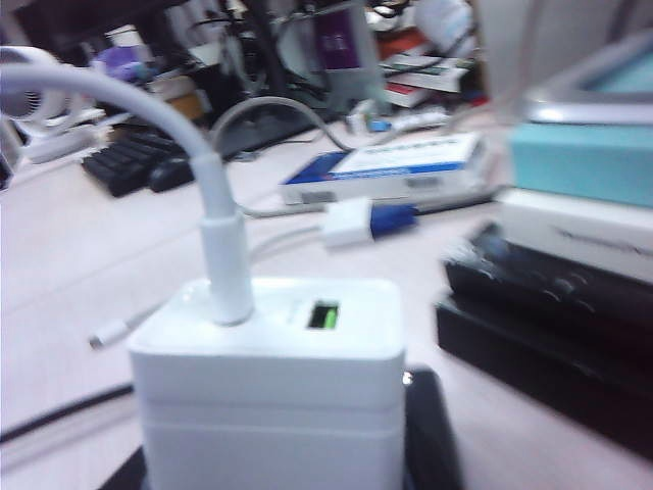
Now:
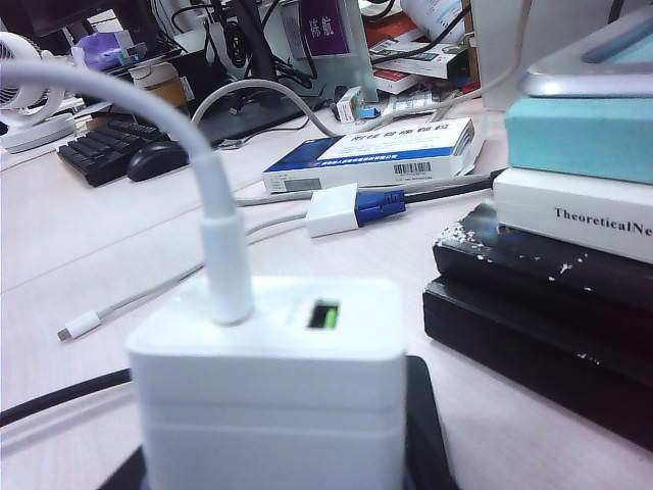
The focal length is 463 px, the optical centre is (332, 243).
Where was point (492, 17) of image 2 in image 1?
[502, 34]
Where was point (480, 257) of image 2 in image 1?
[488, 275]
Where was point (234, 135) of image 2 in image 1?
[249, 147]
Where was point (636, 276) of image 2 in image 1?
[633, 293]
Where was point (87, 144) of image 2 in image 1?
[109, 156]
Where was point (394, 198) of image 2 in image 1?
[405, 211]
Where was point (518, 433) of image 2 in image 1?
[524, 440]
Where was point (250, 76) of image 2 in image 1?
[265, 89]
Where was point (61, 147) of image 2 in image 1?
[85, 158]
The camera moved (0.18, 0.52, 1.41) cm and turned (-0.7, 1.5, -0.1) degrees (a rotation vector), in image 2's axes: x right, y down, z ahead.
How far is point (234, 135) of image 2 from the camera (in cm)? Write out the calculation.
Same point in image 1: (249, 147)
Lens distortion: small
Without the rotation = (249, 147) rotated by (0.7, -1.5, 0.1) degrees = (236, 140)
Shift in y = 140 − 135 = 5 px, too small to triangulate
Depth by eye ≈ 74.0 cm
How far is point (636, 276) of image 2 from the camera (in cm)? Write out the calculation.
Same point in image 1: (633, 293)
Lens distortion: small
Without the rotation = (633, 293) rotated by (0.7, -1.5, 0.1) degrees = (616, 287)
Shift in x = 616 − 636 = -20 px
Pixels from centre = 616 − 332 = 284 px
Depth = (focal length × move right − pixels from centre × move ahead) / shift = (463 × 0.18 − 284 × 1.41) / (-20) = (83.34 − 400.44) / (-20) = -317.1 / (-20) = 15.9 cm
